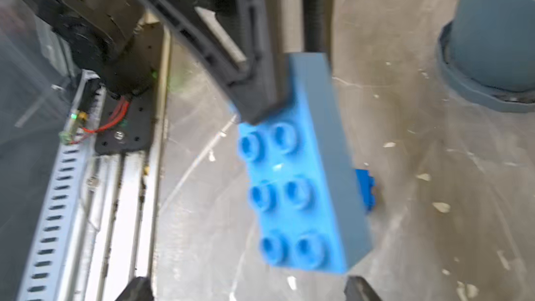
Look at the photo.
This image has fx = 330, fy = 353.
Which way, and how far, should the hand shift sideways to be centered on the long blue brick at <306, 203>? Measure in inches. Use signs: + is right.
+0.8
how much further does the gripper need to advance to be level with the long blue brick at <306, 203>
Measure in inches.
0.6
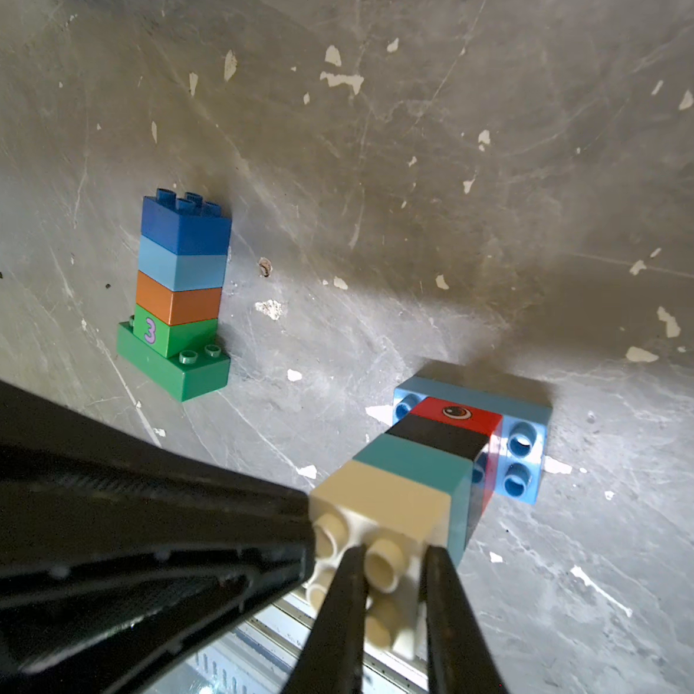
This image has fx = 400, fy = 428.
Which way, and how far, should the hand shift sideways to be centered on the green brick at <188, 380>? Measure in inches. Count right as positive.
-4.3
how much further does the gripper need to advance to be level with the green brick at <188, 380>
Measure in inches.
4.8
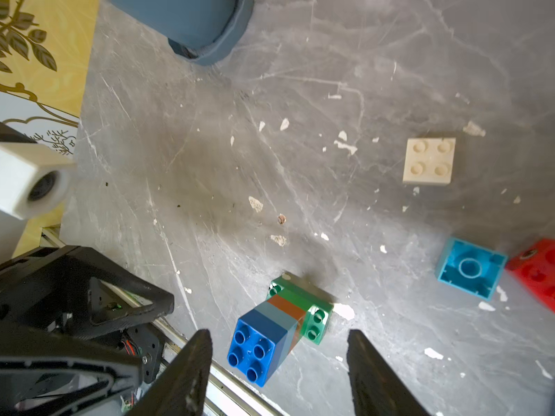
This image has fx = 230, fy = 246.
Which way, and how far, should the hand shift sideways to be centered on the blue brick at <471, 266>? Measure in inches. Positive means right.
+5.6
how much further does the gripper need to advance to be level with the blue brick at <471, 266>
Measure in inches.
2.9
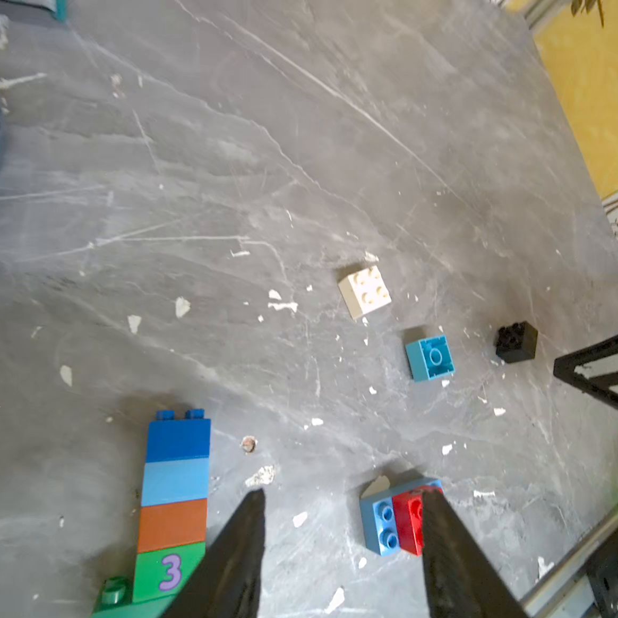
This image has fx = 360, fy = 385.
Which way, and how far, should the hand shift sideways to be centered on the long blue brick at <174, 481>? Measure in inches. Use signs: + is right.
-3.3
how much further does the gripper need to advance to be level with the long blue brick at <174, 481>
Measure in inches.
2.5
